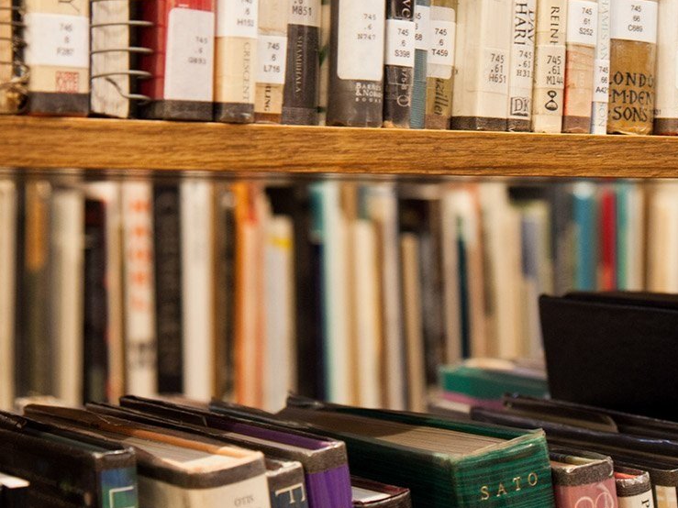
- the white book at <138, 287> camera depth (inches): 64.6
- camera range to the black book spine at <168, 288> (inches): 65.1
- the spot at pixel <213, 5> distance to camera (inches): 33.9
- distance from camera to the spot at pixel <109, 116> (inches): 33.4
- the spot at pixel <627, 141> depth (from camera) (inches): 37.5
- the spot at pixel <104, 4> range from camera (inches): 33.3
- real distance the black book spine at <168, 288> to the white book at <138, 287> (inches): 1.2
